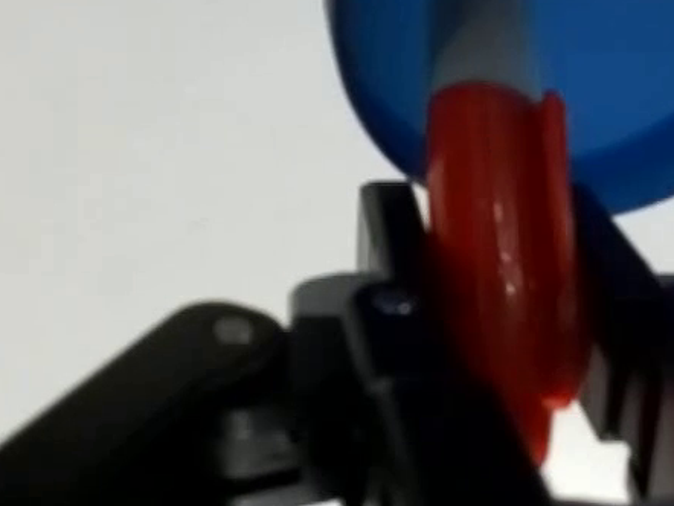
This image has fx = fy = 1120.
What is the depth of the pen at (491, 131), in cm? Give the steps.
Physical size ~ 1.9 cm
Endpoints: (425, 138), (566, 125)
Size in the image = sqrt((566 - 425)**2 + (138 - 125)**2) = 142 px
Depth = focal length * physical size / size in the image = 1120 * 1.9 / 142 = 15.0 cm
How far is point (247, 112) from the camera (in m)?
0.248
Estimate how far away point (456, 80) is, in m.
0.157
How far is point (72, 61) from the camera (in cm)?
24.0
